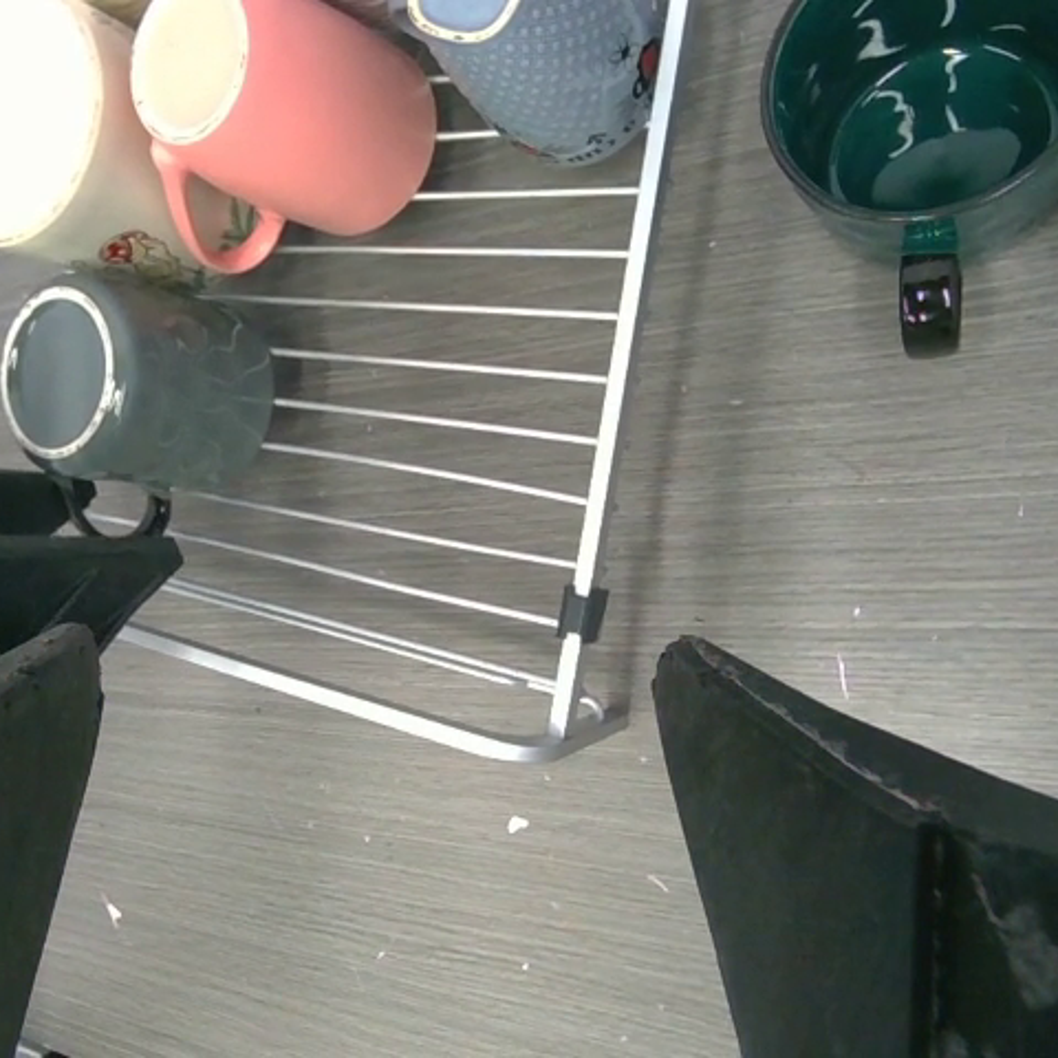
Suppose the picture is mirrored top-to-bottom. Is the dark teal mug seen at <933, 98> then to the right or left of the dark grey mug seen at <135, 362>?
Right

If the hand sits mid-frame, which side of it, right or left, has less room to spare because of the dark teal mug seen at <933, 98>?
Right

